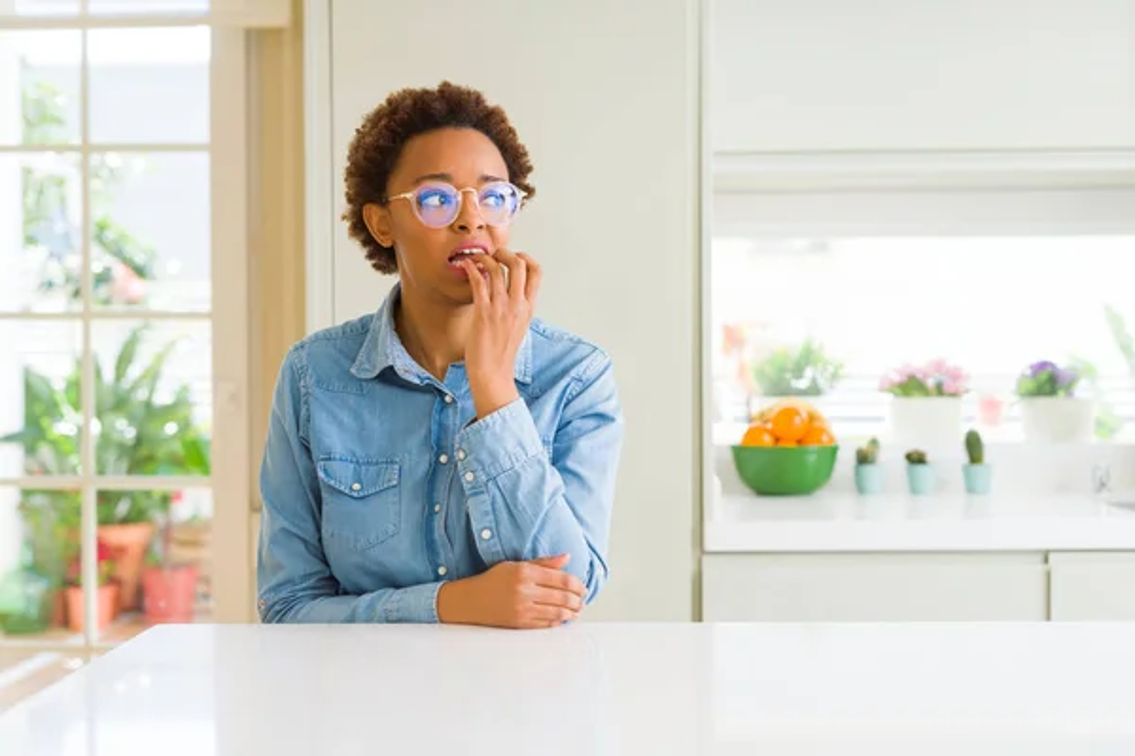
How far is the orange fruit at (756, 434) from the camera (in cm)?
295.3
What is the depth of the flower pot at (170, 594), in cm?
285.7
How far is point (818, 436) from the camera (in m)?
2.947
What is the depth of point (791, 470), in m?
2.902
